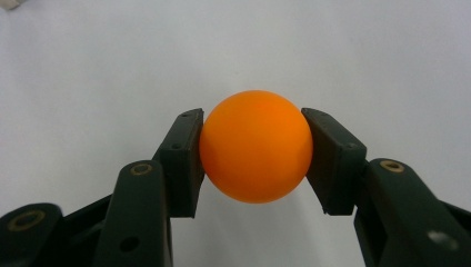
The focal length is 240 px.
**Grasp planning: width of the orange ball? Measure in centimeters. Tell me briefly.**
roughly 4.2 cm

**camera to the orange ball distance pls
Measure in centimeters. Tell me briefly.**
Depth: 8.3 cm.

